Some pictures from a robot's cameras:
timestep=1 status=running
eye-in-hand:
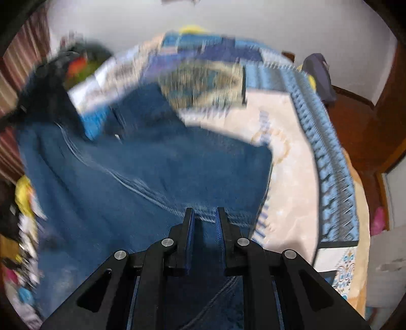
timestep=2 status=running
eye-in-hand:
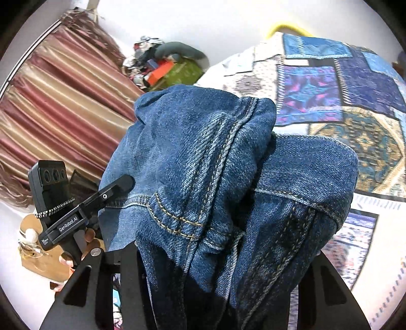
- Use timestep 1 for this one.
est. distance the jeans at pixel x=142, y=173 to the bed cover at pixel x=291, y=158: 18.0 cm
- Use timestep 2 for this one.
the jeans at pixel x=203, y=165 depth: 7.2 cm
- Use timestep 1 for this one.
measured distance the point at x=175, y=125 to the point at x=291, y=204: 19.5 cm
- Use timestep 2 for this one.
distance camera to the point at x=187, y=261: 6.7 cm
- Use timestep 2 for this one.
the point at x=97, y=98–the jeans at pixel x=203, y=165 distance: 193.1 cm
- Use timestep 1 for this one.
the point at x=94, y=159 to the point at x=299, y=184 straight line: 26.7 cm
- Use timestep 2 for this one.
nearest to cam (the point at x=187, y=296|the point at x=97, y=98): The point at x=187, y=296
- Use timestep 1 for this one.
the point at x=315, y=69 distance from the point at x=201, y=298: 151.8 cm
